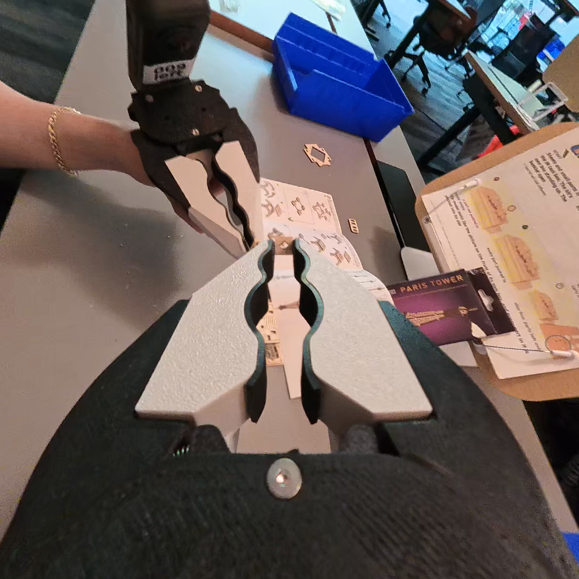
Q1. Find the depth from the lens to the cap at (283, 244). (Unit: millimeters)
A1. approx. 147 mm

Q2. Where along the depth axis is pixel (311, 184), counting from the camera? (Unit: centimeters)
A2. approx. 54.4 cm

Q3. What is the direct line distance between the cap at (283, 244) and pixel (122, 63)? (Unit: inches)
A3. approx. 20.8 in

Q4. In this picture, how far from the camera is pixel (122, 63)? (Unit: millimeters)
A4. approx. 450 mm

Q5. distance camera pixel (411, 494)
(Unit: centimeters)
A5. approx. 5.1 cm

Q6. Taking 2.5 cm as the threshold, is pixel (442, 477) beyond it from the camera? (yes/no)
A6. yes

